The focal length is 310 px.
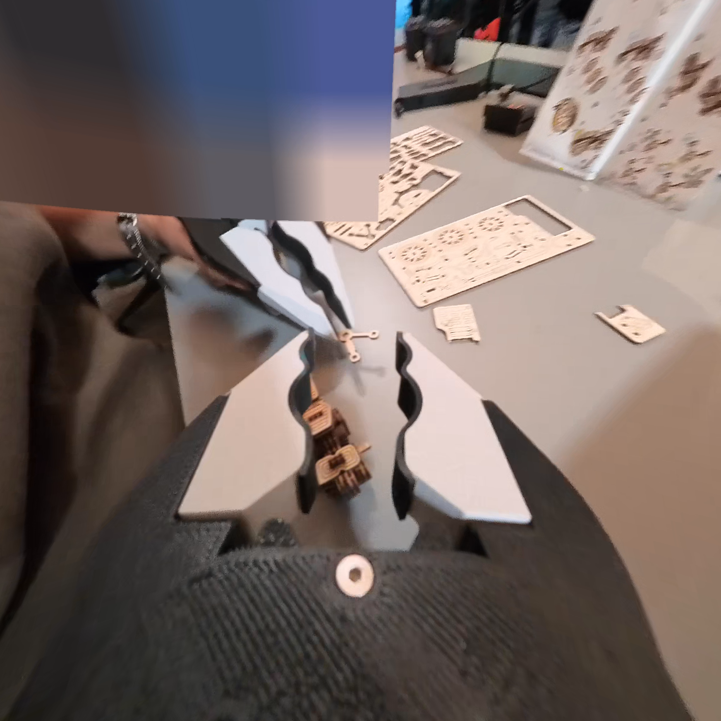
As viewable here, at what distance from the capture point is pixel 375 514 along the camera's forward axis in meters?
0.174

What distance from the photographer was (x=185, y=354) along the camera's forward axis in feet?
0.888

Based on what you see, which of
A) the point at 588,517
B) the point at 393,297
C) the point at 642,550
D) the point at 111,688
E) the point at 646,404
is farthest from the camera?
the point at 393,297

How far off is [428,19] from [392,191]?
0.589 meters

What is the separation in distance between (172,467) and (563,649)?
7.7cm

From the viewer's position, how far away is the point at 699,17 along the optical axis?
23.7 centimetres

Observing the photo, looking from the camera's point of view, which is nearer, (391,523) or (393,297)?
(391,523)

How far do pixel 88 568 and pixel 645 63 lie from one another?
45.6 centimetres

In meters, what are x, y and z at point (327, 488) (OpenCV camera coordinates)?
(-0.019, 0.072, 0.178)

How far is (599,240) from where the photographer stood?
0.269 m

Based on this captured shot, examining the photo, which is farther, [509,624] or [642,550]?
[642,550]

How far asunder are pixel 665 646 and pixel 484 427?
141mm

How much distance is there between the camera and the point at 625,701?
39mm

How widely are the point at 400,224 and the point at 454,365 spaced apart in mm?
185

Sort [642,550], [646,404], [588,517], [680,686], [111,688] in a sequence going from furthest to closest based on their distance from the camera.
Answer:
[646,404]
[642,550]
[680,686]
[588,517]
[111,688]

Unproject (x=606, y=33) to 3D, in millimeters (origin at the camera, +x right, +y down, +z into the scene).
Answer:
(216, -289, 275)

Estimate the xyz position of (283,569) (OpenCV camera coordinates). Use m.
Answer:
(-0.012, 0.034, 0.051)

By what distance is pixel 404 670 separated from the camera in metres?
0.041

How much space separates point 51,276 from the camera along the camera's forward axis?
20.4cm

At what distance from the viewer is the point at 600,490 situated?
0.163 m

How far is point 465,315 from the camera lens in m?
0.243

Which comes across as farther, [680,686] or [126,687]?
[680,686]

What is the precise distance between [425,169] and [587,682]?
44.5cm
